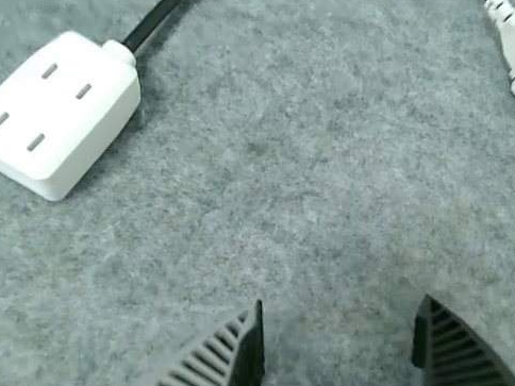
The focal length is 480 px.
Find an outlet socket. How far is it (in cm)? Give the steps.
Location: (53, 115)
Opposite edges: (2, 173), (115, 41)
Apparent size = √((115 − 2)² + (173 − 41)²) = 174 px
Physical size ≈ 5.1 cm
Distance = focal length × physical size / apparent size = 480 × 5.1 / 174 = 14.1 cm
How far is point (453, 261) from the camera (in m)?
0.168
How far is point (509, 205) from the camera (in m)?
0.180
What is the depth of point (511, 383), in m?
0.097
